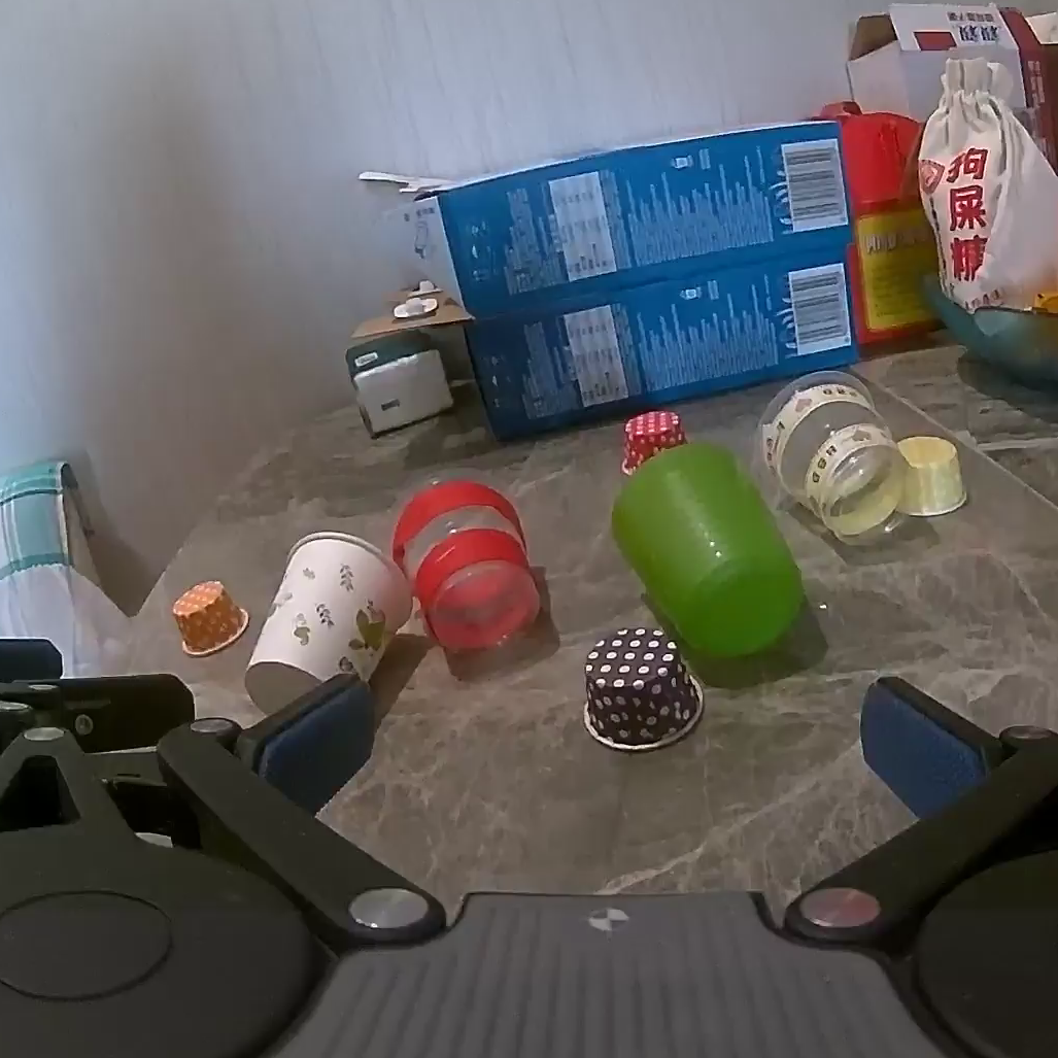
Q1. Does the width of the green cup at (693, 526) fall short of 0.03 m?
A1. No.

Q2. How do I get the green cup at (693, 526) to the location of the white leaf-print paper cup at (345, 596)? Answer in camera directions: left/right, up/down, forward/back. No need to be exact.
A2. Left: 0.16 m; down: 0.03 m; forward: 0.02 m.

